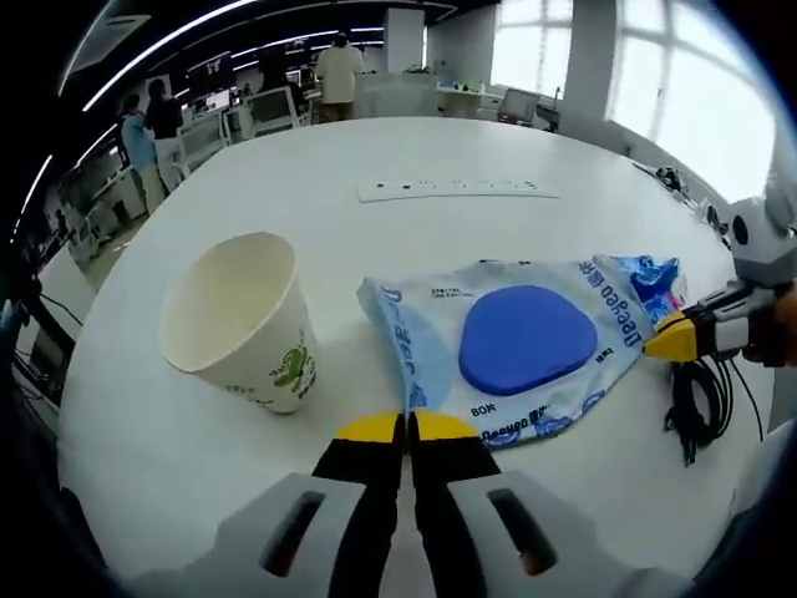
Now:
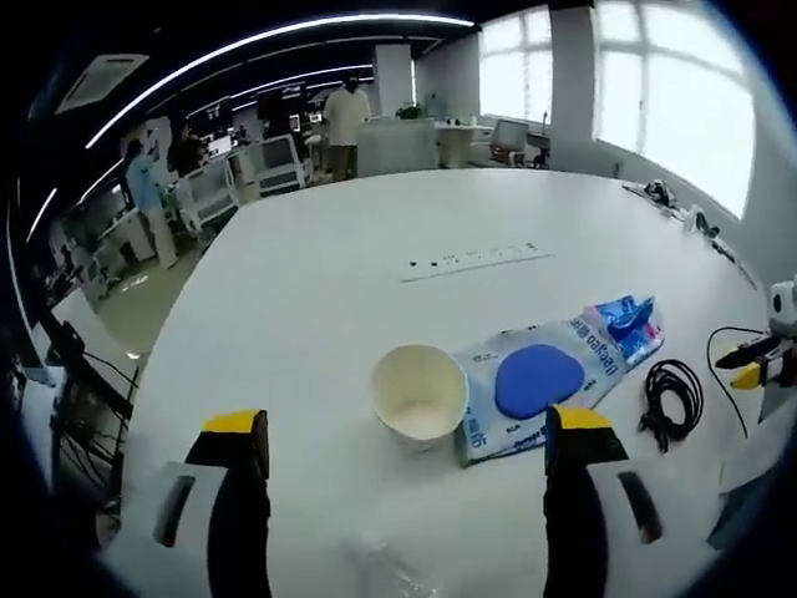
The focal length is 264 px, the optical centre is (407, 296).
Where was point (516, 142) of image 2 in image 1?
[524, 112]
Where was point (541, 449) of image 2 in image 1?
[525, 448]
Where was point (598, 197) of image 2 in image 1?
[609, 161]
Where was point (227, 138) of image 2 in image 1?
[225, 93]
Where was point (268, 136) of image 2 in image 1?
[265, 89]
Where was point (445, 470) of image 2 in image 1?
hidden
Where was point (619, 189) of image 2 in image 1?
[631, 164]
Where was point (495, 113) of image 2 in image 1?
[505, 84]
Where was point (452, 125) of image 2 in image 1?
[460, 90]
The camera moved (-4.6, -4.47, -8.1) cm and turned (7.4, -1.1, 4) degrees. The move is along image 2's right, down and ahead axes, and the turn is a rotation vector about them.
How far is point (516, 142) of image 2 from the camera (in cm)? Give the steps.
In image 1: (524, 112)
Lens distortion: too large to triangulate
Depth ≈ 237.9 cm
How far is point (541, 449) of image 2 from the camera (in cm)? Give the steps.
In image 1: (525, 448)
Lens distortion: too large to triangulate
Depth ≈ 18.8 cm
